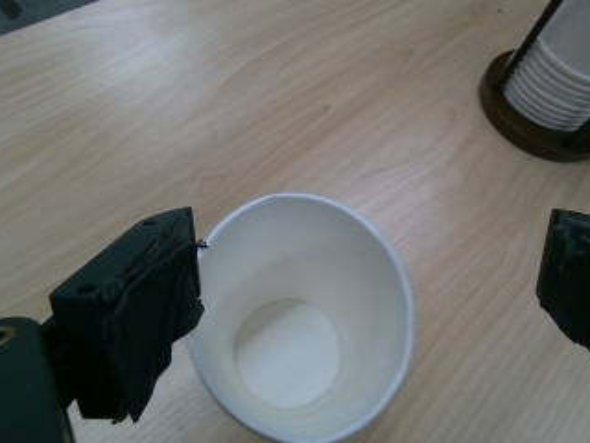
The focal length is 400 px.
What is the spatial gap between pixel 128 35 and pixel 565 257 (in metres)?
0.32

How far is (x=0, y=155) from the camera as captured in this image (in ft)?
0.81

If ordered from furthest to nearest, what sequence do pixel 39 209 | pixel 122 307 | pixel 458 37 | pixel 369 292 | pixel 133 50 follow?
pixel 458 37 → pixel 133 50 → pixel 39 209 → pixel 369 292 → pixel 122 307

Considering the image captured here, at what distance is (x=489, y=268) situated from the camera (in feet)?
0.75

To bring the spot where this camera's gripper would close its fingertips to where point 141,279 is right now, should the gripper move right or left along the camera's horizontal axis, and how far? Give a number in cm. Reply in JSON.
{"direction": "left", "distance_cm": 4.6}

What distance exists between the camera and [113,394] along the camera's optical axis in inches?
2.69

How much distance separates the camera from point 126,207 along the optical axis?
236mm

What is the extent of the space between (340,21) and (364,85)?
0.247ft

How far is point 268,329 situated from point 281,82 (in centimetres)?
17.9

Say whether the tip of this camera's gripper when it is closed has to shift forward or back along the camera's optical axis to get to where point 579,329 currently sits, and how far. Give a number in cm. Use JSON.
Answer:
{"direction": "back", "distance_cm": 3.3}

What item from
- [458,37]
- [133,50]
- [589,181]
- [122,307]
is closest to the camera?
[122,307]

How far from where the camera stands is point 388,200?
24.9 cm

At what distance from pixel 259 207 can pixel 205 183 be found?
116 mm

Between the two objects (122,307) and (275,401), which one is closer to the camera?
(122,307)

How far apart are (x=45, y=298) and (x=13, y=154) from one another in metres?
0.10

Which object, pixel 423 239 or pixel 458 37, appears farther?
pixel 458 37

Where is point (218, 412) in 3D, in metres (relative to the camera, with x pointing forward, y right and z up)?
(0.187, -0.035, -0.088)

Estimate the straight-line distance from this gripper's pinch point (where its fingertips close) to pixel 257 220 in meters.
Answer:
0.05

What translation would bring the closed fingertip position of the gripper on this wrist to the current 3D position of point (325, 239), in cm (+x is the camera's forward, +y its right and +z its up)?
(4.1, -0.8, 0.0)

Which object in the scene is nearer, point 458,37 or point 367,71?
point 367,71

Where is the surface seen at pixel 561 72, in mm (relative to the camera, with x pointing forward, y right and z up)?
(239, 169, 94)

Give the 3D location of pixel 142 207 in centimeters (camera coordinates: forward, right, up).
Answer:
(23.7, -8.7, 0.8)

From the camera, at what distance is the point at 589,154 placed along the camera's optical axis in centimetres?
26.7

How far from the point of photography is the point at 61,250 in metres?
0.22

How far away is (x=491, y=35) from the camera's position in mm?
337

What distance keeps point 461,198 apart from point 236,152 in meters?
0.15

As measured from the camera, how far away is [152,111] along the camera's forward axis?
27.2 cm
